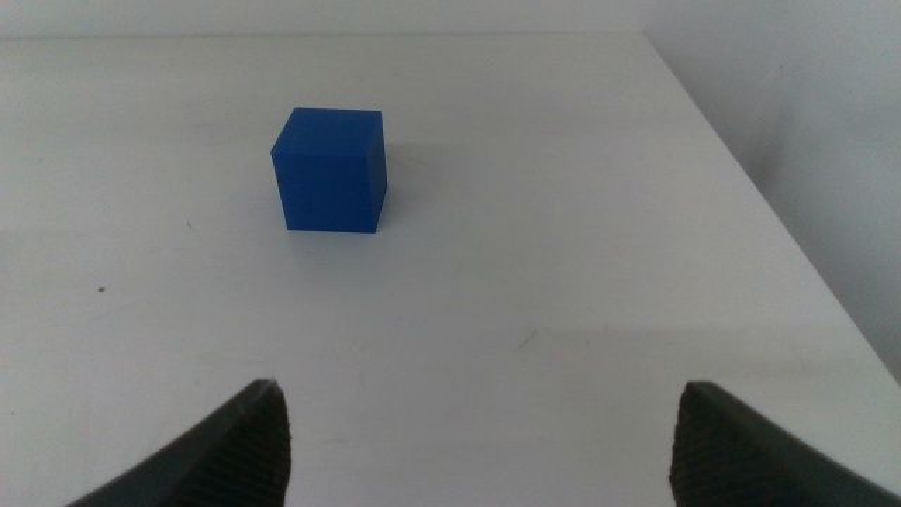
Operator: how far do my fingers have to go to hit the blue cube, each way
Roughly is fine. Reply in plain English.
Robot: 71 millimeters left, 10 millimeters up and 238 millimeters forward from the fingertips.
